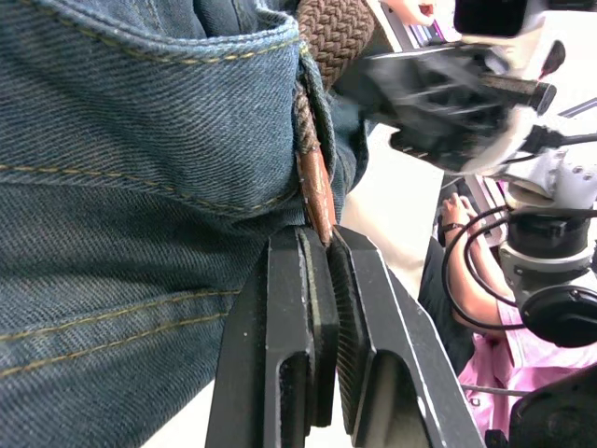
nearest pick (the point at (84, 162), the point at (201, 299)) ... the point at (84, 162)
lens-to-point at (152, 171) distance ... 81mm
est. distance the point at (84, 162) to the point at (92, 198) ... 9mm
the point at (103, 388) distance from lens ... 77mm
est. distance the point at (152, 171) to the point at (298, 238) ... 36mm
